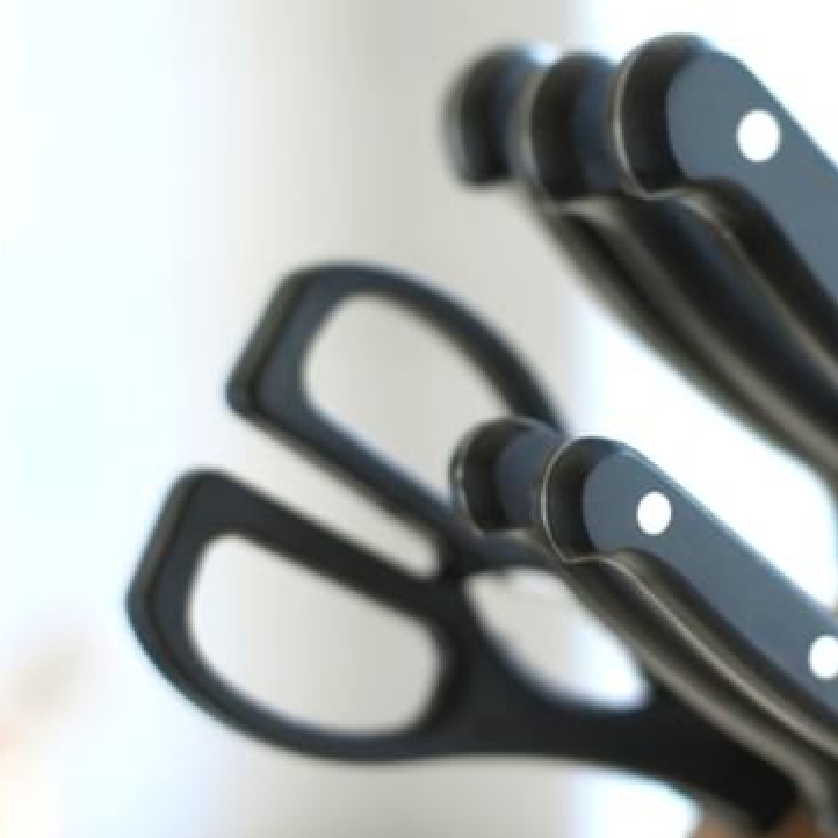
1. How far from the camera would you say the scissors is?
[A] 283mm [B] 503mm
B
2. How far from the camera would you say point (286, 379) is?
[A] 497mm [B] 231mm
A
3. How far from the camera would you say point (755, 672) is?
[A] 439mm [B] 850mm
A
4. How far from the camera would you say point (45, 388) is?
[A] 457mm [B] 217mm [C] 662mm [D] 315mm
C
